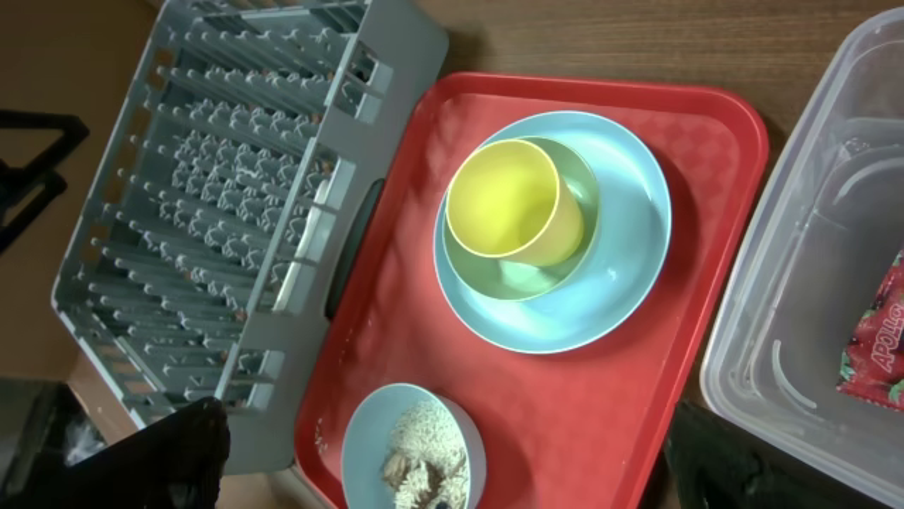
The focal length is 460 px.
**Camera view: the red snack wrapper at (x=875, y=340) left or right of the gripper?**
right

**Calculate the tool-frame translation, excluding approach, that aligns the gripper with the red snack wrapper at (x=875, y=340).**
right 21.5 cm / down 6.4 cm

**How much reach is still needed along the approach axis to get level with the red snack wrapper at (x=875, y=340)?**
about 12.0 cm

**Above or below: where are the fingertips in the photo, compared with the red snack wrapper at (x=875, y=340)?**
below

